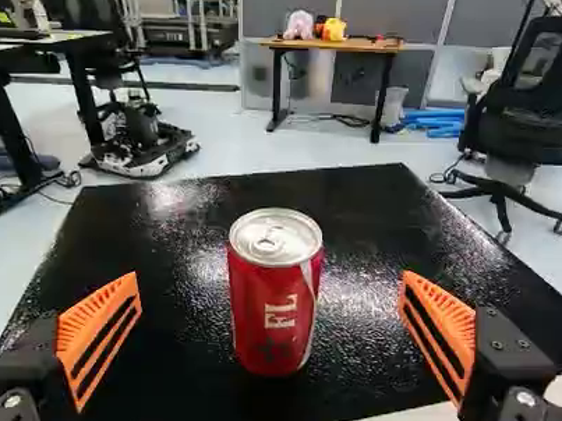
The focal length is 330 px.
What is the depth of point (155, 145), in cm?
222.7
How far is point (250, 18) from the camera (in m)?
2.883
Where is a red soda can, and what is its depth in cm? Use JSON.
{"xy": [278, 314], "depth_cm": 19.5}
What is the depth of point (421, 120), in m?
2.877
